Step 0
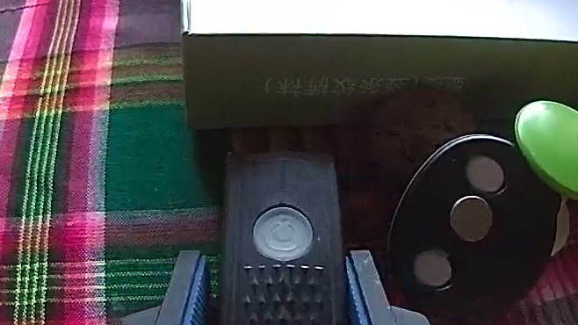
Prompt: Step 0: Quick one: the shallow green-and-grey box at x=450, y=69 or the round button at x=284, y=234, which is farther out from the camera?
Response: shallow green-and-grey box

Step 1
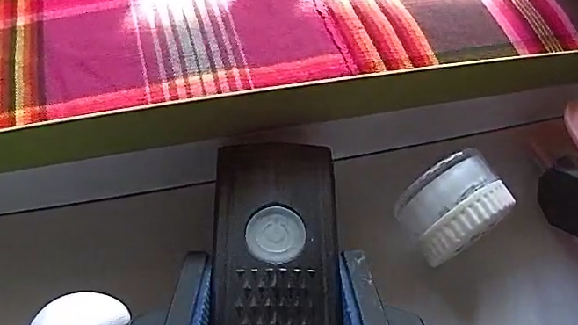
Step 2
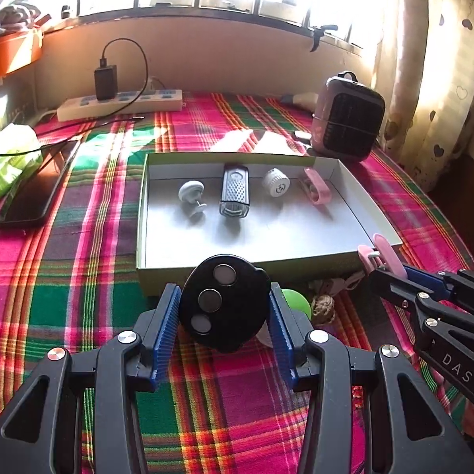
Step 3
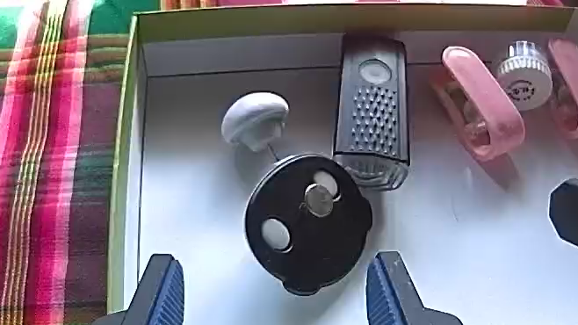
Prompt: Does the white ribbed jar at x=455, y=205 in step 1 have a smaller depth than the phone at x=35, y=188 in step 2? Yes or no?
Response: Yes.

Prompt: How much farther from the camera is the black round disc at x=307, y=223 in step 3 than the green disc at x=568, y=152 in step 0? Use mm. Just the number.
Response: 43

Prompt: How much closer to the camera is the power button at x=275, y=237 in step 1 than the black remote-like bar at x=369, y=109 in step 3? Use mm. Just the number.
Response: 80

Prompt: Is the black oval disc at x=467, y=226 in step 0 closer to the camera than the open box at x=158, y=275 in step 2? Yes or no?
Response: Yes.

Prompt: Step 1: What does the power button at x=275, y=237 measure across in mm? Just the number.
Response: 13

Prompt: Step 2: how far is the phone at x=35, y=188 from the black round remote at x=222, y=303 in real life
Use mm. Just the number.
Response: 264

